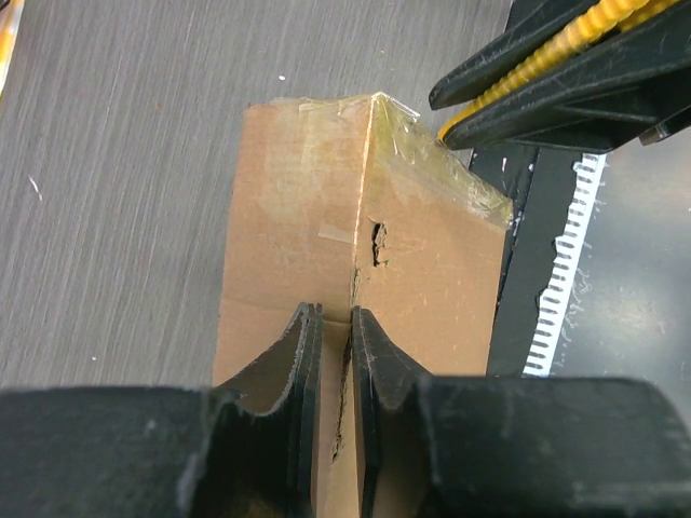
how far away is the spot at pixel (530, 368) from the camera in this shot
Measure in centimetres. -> Roughly 40.6 centimetres
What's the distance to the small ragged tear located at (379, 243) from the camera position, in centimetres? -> Roughly 16.1 centimetres
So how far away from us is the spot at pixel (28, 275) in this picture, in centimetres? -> Roughly 37.4 centimetres
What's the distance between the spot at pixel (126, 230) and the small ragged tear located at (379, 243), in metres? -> Roughly 0.304 metres
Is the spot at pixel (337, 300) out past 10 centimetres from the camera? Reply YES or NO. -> YES
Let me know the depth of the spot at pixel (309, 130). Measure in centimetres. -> Roughly 15.4 centimetres
